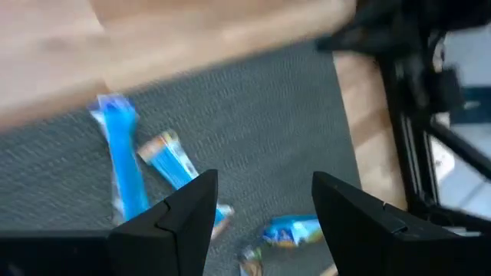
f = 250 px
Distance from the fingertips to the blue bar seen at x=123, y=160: 0.187 metres.
